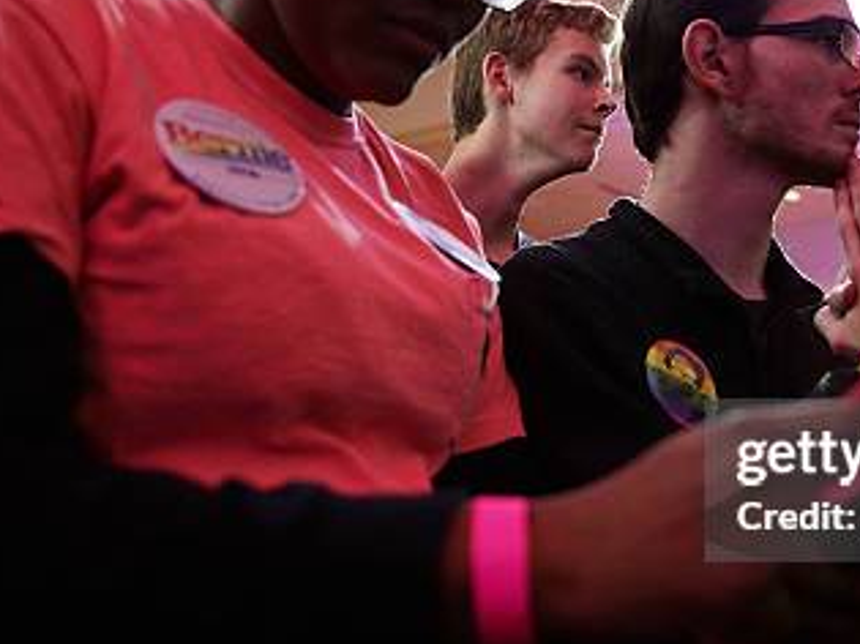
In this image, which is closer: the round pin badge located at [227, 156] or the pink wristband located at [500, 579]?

The pink wristband is closer.

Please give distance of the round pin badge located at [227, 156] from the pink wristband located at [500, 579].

Roughly 25.5 cm.

